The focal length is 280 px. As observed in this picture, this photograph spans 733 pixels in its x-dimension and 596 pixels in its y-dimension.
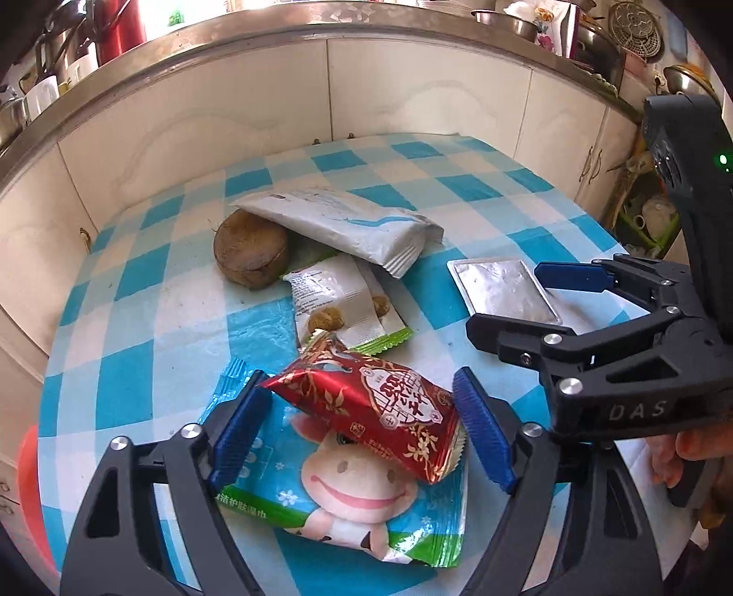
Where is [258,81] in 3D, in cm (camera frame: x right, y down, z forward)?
(-13.0, -27.4, 25.7)

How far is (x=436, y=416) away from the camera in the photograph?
9.5cm

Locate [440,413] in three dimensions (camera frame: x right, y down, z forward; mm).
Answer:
(29, 42, 96)

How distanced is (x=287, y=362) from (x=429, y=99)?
0.433 m

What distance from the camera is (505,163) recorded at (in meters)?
0.325

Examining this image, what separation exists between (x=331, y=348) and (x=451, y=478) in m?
0.073

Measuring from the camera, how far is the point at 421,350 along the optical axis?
0.473ft

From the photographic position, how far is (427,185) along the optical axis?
26.8cm

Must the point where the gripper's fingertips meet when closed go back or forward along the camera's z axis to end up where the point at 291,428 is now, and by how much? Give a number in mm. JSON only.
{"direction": "back", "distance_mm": 25}

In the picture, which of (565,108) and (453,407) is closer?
(453,407)

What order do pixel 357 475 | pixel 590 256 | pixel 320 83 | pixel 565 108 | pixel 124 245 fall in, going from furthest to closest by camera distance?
1. pixel 565 108
2. pixel 320 83
3. pixel 124 245
4. pixel 590 256
5. pixel 357 475

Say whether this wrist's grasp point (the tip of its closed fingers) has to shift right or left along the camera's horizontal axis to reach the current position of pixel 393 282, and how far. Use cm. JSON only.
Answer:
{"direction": "right", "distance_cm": 2.0}

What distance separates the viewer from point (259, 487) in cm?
8.7

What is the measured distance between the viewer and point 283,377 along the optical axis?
0.303ft

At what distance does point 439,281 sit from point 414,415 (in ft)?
0.346

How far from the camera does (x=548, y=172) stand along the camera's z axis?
0.560 meters

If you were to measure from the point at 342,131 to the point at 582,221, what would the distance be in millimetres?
342

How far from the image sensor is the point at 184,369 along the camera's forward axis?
0.135 m

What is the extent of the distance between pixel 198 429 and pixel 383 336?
0.323ft

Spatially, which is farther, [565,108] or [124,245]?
[565,108]

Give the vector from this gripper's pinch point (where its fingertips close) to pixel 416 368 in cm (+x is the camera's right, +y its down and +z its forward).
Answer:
(2.8, 0.0, 0.7)

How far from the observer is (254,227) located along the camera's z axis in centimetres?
19.1

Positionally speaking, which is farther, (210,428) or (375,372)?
(375,372)

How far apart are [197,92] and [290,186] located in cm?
19.5

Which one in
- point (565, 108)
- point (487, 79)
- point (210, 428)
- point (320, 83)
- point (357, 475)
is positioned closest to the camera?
point (210, 428)

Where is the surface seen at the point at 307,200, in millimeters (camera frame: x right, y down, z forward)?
(-40, -72, 192)

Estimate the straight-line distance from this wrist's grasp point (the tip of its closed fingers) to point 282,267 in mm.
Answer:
86
